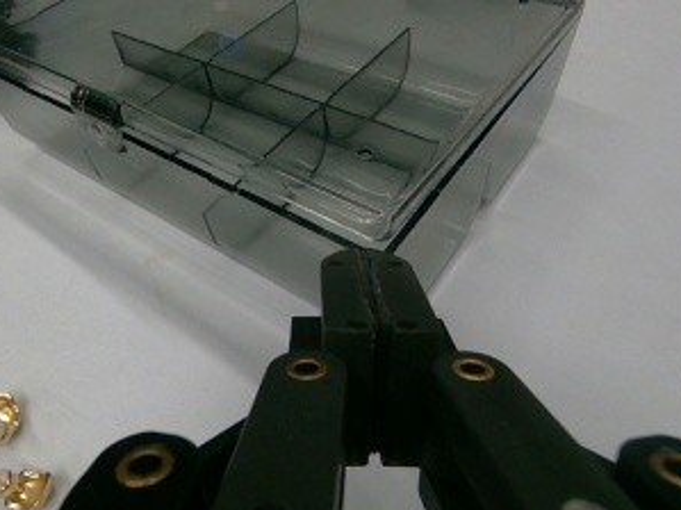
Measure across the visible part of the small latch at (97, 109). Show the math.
Physical size ≈ 2.3 cm
Edges: (79, 84), (124, 145)
Size in pixels = √((124 - 79)² + (145 - 84)²) = 76 px
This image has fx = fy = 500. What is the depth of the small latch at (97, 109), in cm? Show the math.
Distance from the camera = focal length × physical size / size in pixels = 500 × 2.3 / 76 = 15.1 cm
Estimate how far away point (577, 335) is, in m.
0.14
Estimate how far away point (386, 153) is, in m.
0.18
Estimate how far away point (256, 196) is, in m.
0.12
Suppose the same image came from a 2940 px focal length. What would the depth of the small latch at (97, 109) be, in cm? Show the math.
Distance from the camera = focal length × physical size / size in pixels = 2940 × 2.3 / 76 = 89.0 cm
